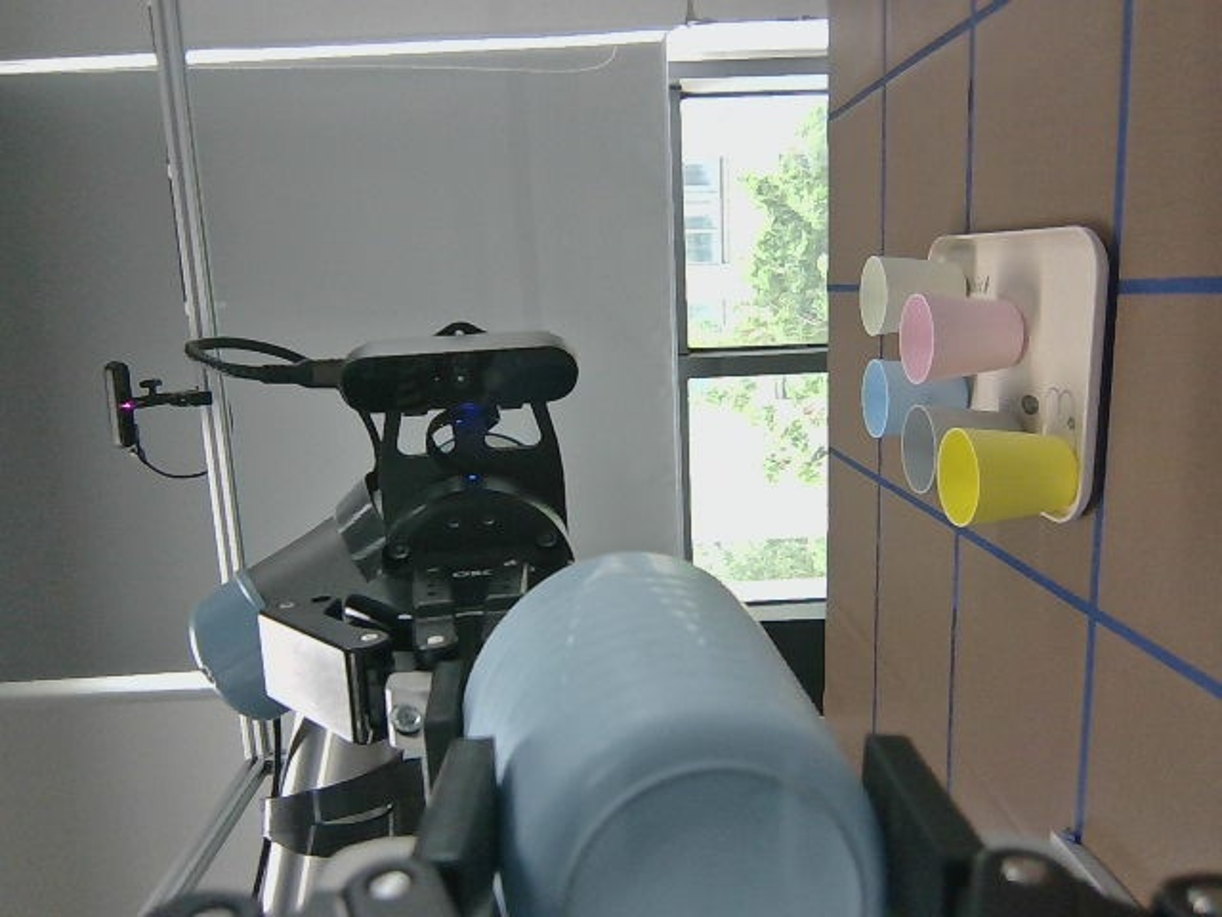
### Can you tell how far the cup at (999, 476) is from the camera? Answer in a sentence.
I'd say 64.7 cm.

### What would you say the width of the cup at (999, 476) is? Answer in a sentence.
I'd say 6.5 cm.

